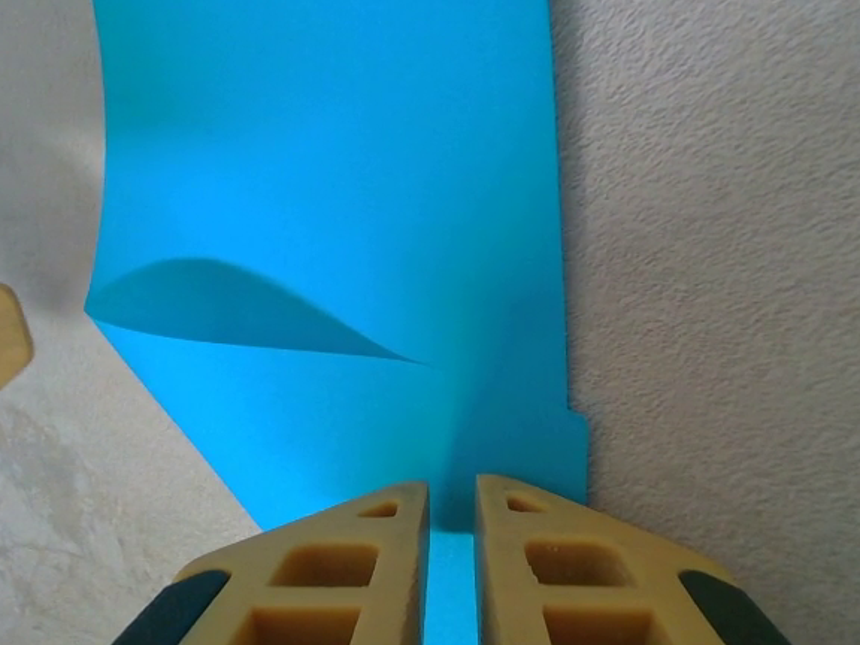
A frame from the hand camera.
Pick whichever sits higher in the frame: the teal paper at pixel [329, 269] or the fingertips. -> In the frame, the teal paper at pixel [329, 269] appears higher than the fingertips.
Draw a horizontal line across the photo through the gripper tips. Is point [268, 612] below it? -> Yes.
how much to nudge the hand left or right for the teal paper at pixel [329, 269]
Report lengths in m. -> I need to move sideways to line up with the teal paper at pixel [329, 269], and the move is 0.021 m to the left.
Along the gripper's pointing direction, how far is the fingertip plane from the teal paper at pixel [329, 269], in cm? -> The forward distance from the fingertips along the tool axis to the teal paper at pixel [329, 269] is 2.0 cm.
